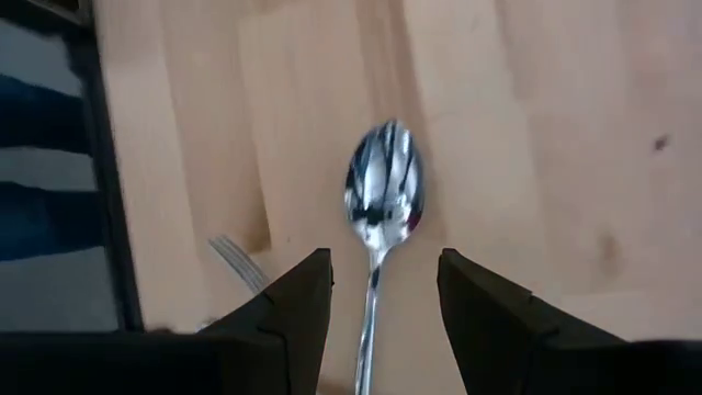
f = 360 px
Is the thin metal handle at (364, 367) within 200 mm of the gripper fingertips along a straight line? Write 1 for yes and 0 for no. 1
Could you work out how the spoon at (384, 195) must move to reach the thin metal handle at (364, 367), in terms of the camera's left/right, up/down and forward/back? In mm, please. Left by 9 mm, down by 89 mm, forward by 15 mm.
